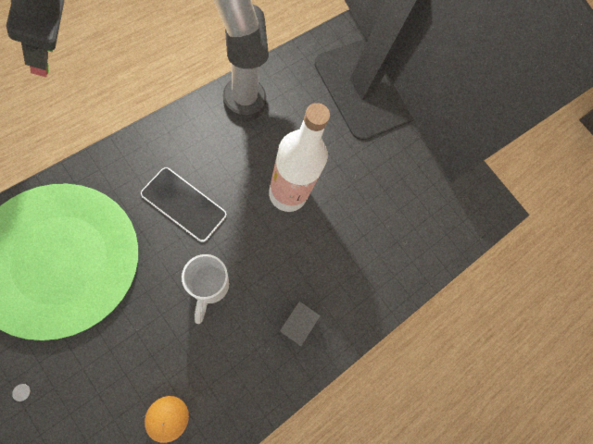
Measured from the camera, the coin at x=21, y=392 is 62 cm away.
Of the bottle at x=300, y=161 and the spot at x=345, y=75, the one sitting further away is the spot at x=345, y=75.
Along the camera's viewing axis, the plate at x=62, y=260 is 68 cm out.
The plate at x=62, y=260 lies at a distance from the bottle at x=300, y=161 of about 45 cm.
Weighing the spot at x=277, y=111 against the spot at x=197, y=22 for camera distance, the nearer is the spot at x=277, y=111.
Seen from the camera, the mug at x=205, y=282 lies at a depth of 70 cm.
